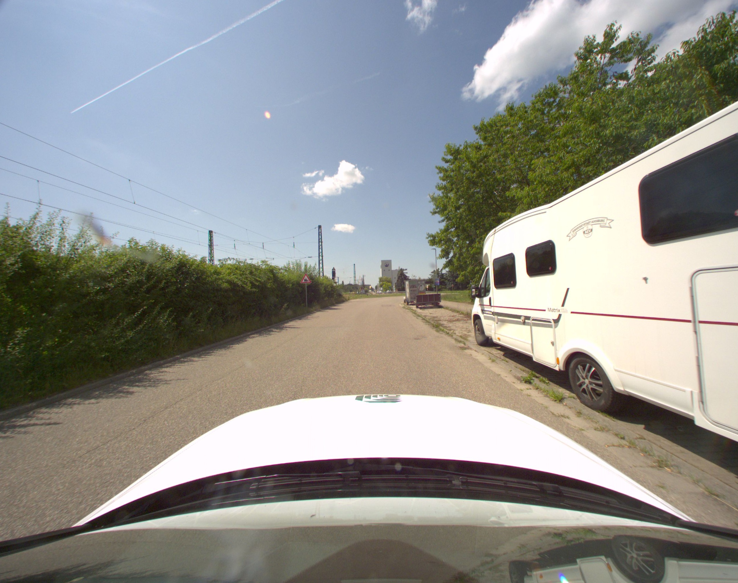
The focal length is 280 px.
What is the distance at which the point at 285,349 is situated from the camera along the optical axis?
7.20 m

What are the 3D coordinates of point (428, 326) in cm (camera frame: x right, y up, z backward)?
(226, -149, -1149)

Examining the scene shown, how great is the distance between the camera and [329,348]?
725cm

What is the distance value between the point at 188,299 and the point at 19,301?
3.49m

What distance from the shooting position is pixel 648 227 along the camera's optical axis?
100 inches

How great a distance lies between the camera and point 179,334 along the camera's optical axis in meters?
7.04

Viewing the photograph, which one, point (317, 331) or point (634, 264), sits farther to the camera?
point (317, 331)

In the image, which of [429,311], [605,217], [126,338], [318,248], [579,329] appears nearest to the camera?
[605,217]

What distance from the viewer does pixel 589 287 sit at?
324 centimetres

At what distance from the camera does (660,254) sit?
94.6 inches

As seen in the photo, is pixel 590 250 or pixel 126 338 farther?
pixel 126 338

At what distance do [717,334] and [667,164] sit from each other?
1386 mm

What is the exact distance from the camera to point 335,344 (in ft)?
25.4

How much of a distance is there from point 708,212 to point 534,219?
2.23m

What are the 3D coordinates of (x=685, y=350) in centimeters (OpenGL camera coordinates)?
(255, -49, -226)

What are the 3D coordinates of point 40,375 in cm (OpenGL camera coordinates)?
(-499, -127, -414)

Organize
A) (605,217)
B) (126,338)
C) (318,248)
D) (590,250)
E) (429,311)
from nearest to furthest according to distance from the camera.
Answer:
(605,217) < (590,250) < (126,338) < (429,311) < (318,248)

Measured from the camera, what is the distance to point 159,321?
6.95 meters

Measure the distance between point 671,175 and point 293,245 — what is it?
39.6m

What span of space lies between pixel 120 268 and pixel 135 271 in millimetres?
1018

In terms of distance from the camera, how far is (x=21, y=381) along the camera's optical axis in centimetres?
387

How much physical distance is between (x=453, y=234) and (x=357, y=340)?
6.58m

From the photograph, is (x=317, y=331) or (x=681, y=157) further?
(x=317, y=331)
